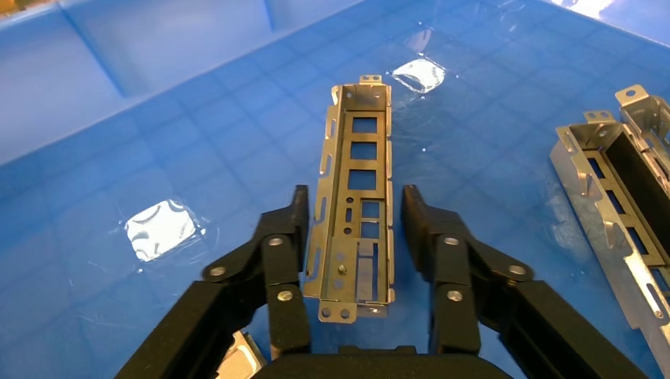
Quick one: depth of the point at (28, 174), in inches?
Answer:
Estimated at 8.4 in.
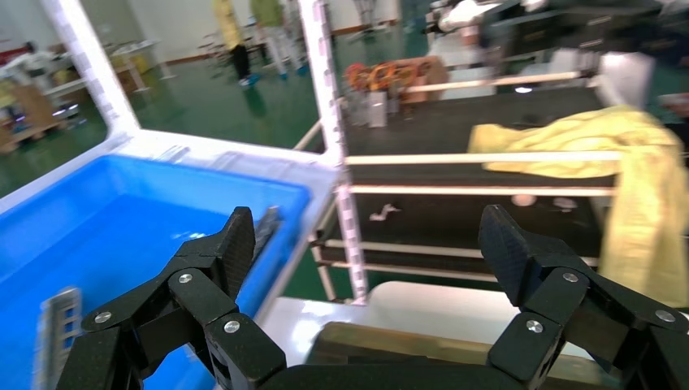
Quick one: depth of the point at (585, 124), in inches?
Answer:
Estimated at 40.7 in.
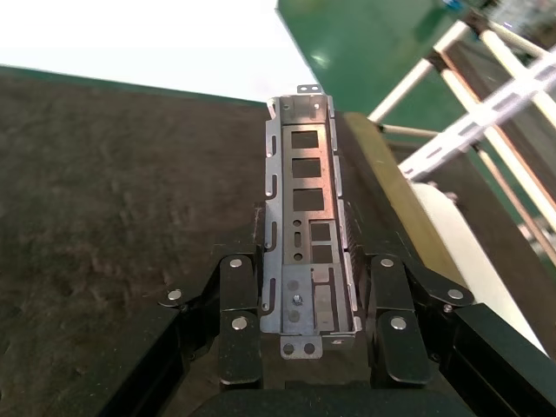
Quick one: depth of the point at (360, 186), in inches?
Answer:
Estimated at 12.7 in.
